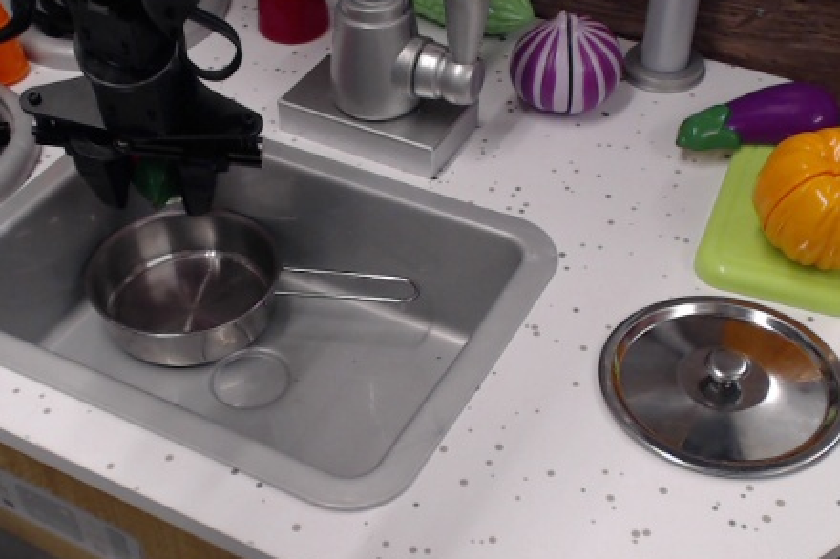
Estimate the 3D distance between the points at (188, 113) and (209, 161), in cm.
2.2
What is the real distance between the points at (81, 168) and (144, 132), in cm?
4.4
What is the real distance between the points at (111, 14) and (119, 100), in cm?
5.5
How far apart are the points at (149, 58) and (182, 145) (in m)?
0.069
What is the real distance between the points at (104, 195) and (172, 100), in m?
0.073
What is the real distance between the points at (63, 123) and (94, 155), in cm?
2.2
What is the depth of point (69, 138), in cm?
50.3
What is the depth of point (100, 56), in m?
0.445
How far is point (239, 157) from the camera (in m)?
0.512
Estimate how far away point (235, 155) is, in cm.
51.0
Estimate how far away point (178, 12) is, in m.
0.435
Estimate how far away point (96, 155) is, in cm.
50.4
